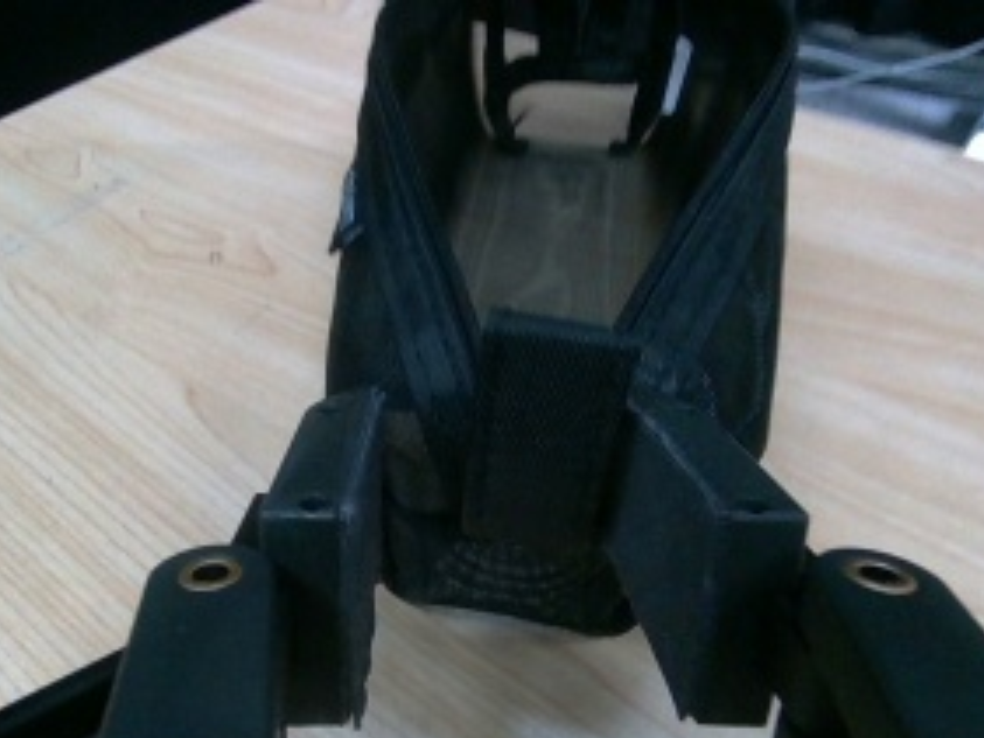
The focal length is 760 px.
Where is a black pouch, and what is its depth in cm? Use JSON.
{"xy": [562, 278], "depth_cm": 22.8}
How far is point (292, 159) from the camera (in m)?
0.28
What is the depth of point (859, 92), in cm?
156.6
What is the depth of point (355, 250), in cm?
11.7
